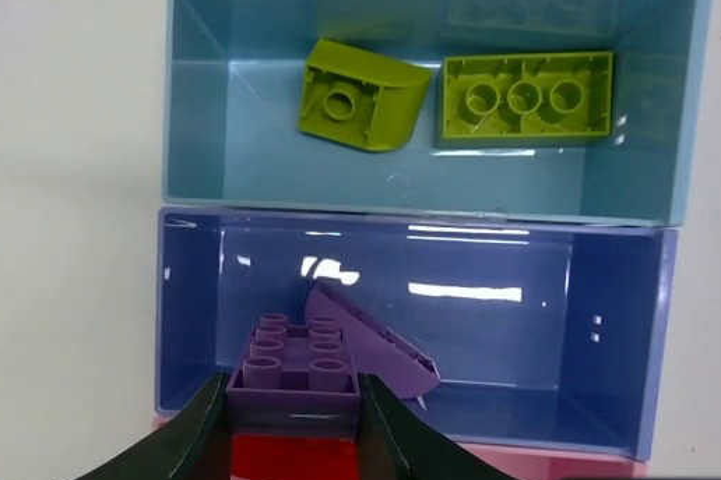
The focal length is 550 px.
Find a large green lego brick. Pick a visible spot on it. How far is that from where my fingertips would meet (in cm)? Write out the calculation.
Where the fingertips would meet: pixel (294, 385), depth ~ 14.9 cm
Large green lego brick: pixel (500, 96), depth ~ 21.9 cm
Ahead = object depth - fingertip depth = 21.9 - 14.9 = 7.0 cm
Right of the fingertips ~ 8.1 cm
Down from the fingertips ~ -10.5 cm
Straight-line distance = sqrt(ahead**2 + right**2 + down**2) = sqrt(7.0**2 + 8.1**2 + (-10.5)**2) = 15.0 cm
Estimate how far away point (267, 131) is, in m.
0.248
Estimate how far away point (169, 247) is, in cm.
19.5
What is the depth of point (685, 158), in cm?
16.4
